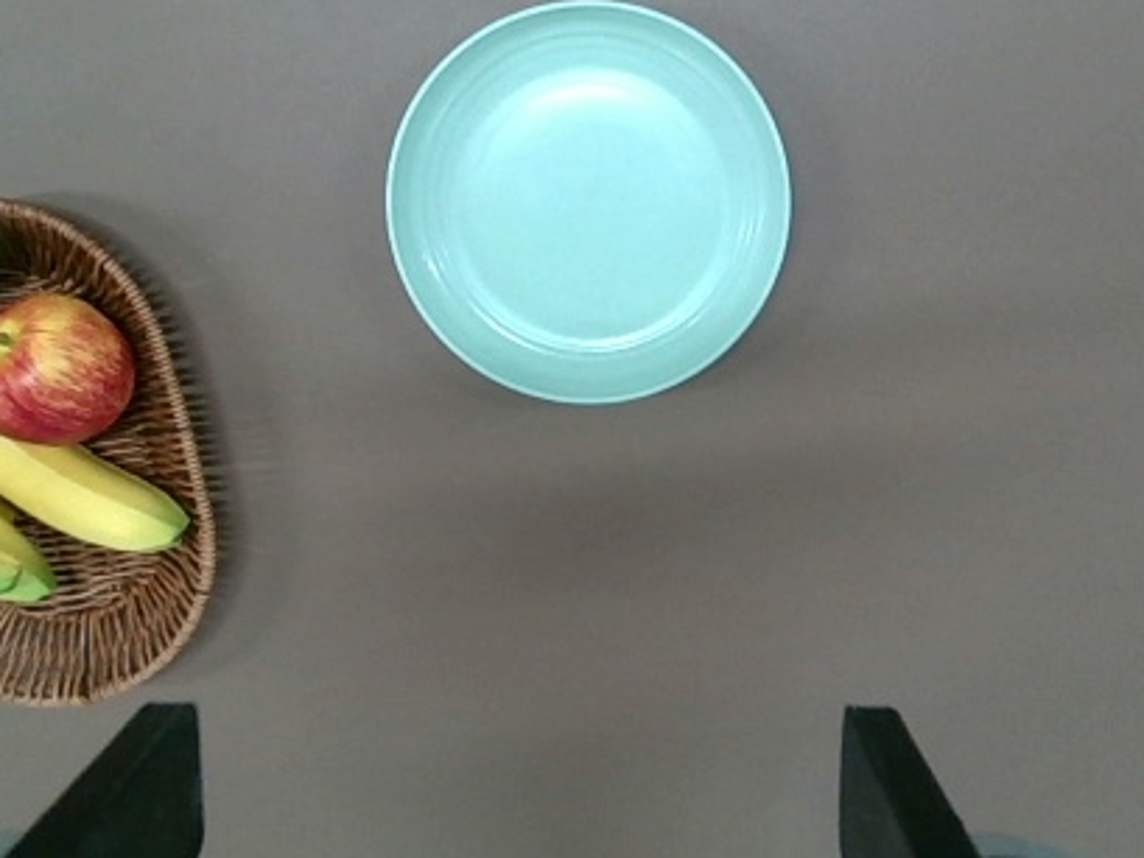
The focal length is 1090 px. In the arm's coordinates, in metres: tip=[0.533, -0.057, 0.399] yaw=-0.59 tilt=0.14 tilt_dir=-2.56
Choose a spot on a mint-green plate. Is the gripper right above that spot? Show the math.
Mint-green plate: pixel (588, 199)
Spot straight below the gripper: (615, 271)
Gap right in the image ≈ -0.014 m
Gap up in the image ≈ 0.037 m
Image right, in the arm's axes = (cos(yaw), sin(yaw)) = (cos(-0.59), sin(-0.59)) = (0.831, -0.556)
Image up, in the arm's axes = (-sin(yaw), cos(yaw)) = (0.556, 0.831)
Move = gap right · image right + gap up · image up = -0.014 · (0.831, -0.556) + 0.037 · (0.556, 0.831) = (0.009, 0.039) m
New position = tip + move = (0.533, -0.057) + (0.009, 0.039) = (0.542, -0.018) m
Distance to move = √(0.009² + 0.039²) = 0.040 m
Lined up (within 0.02 m)? 0.040 ≥ 0.02, so no
